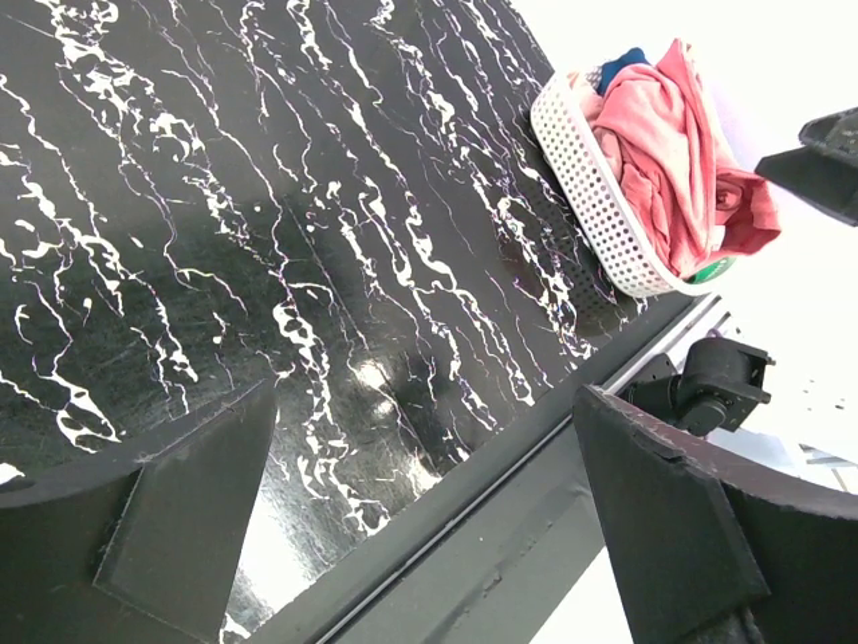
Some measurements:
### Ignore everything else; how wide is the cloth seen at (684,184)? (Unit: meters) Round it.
0.14 m

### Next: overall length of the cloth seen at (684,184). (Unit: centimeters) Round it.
26 cm

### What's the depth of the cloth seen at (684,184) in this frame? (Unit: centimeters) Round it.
58 cm

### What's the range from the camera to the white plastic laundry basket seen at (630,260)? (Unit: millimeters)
631 mm

